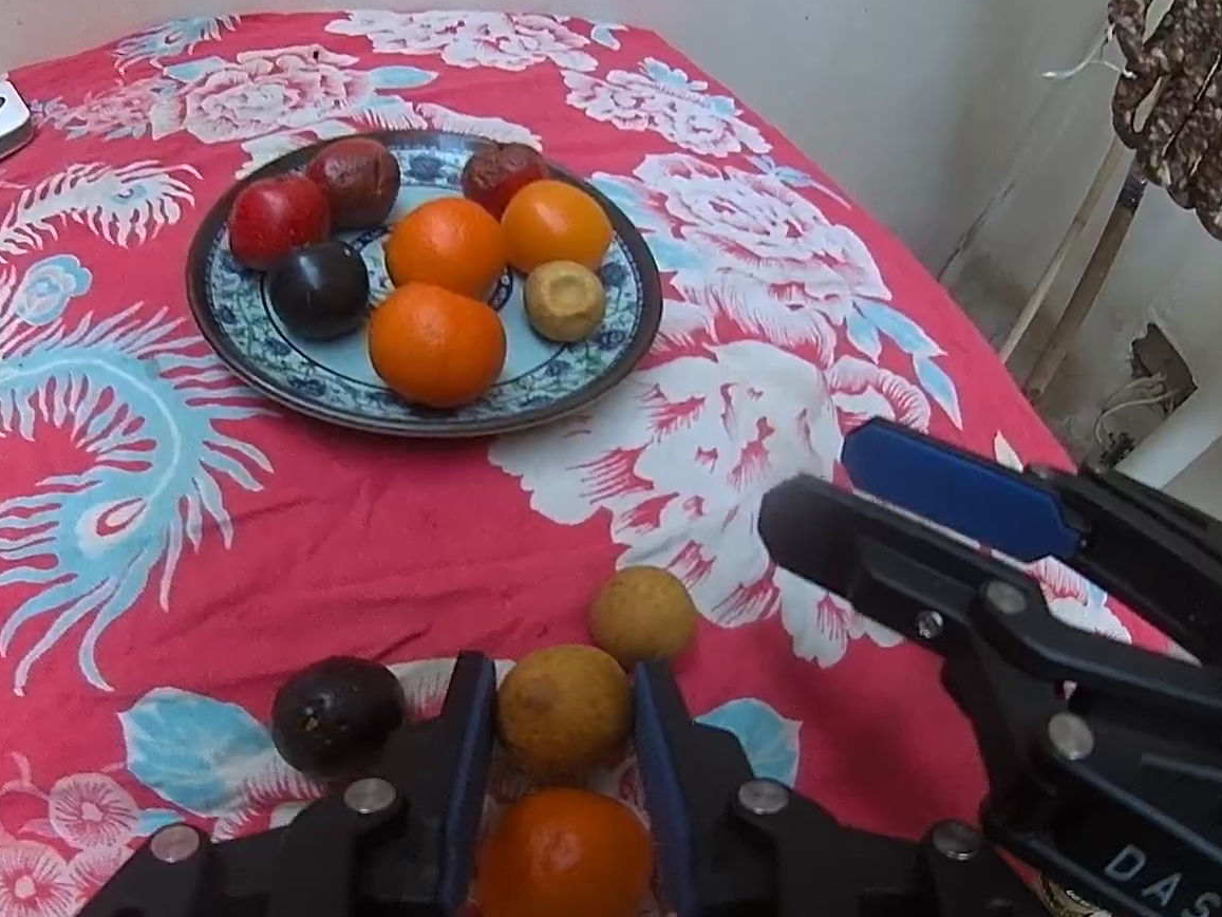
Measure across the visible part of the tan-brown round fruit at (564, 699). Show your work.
Physical span ≈ 2.5 cm
Endpoints: (564, 644), (564, 780)
Span in the image = 780 − 644 = 136 px
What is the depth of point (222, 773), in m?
0.111
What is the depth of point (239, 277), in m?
0.171
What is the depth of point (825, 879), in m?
0.061
